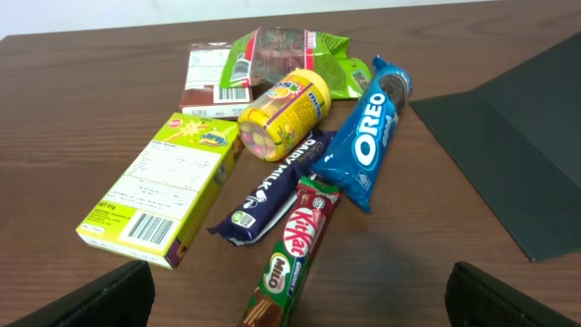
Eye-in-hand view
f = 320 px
How far does the spot at 122,222 lie from the point of view of this shot? 24.2 centimetres.
Which sits further from the lens, the spot at 490,134 or the spot at 320,306? The spot at 490,134.
How far away from the viewer does the spot at 251,148 sit? 30.4 centimetres.
Estimate how far from the lens the spot at 326,134 is. 30.3 centimetres.
Compute the depth of the spot at 320,72 in camera coordinates. 37.1 centimetres.
I want to know how far the spot at 166,292 is from the camera. 23.0 centimetres.
Find the real distance, not the image one, between the spot at 320,306 and the spot at 320,72. 25.7 centimetres.
